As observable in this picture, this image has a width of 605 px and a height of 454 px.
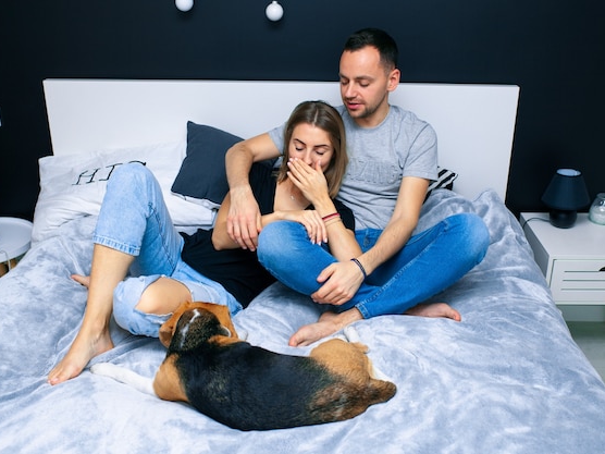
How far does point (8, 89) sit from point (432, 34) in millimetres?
1858

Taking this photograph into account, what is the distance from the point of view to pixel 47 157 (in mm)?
2777

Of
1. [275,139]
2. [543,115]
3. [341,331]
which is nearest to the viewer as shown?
[341,331]

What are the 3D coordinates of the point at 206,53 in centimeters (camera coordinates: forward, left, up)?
(271, 41, 74)

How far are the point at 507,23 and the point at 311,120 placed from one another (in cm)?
112

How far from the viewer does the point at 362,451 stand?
131 centimetres

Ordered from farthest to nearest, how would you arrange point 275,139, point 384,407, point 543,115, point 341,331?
point 543,115, point 275,139, point 341,331, point 384,407

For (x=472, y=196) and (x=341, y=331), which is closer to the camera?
(x=341, y=331)

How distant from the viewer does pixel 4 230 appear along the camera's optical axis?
2.78 m

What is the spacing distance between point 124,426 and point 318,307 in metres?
0.82

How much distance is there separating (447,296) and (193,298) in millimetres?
810

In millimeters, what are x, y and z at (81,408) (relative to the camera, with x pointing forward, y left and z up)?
(1427, 497, -408)

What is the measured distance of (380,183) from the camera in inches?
89.0

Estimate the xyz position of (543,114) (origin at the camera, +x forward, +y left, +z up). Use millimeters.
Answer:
(2718, -1036, 482)

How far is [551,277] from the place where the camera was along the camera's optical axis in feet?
7.96

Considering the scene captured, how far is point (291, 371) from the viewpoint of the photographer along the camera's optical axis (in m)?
1.38

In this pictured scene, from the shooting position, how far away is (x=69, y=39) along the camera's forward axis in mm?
2731

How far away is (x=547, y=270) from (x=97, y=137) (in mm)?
1968

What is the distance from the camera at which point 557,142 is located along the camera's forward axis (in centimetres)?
274

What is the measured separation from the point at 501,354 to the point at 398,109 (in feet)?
3.41

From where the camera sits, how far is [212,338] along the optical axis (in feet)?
4.82

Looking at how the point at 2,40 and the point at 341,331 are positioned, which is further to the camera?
the point at 2,40

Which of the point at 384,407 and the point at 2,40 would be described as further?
the point at 2,40
